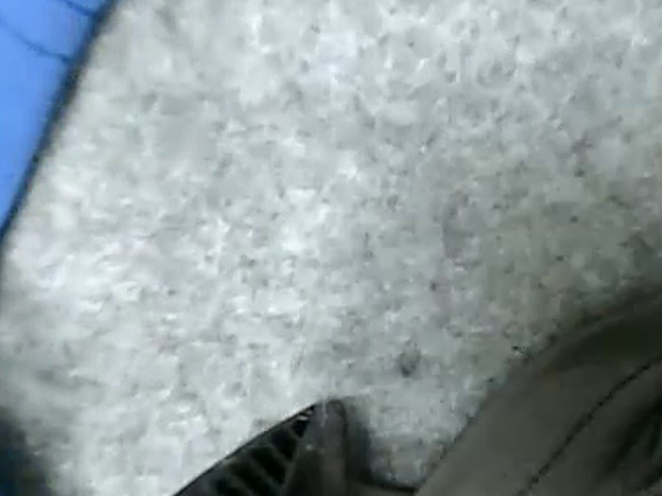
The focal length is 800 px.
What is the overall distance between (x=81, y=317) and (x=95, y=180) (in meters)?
0.023

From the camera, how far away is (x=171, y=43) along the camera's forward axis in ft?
0.347

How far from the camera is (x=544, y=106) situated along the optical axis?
10.6cm

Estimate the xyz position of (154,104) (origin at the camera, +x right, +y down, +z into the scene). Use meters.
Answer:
(-0.023, -0.019, 0.109)

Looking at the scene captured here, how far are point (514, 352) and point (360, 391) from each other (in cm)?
2.5

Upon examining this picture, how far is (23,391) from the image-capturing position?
0.131 metres

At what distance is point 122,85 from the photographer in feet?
0.356

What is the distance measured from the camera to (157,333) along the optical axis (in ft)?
0.409

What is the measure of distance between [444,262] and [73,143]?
54mm

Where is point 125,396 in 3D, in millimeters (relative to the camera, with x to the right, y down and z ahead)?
(-33, 24, 130)

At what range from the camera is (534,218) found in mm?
113

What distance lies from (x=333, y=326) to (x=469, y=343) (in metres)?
0.021

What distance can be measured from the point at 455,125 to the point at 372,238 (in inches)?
0.79

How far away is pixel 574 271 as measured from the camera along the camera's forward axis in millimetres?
116

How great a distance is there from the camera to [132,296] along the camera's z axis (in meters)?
0.122

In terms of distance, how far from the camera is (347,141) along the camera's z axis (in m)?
0.110

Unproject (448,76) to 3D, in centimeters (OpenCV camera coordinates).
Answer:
(1.5, -2.2, 10.5)

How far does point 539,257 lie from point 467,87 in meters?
0.028
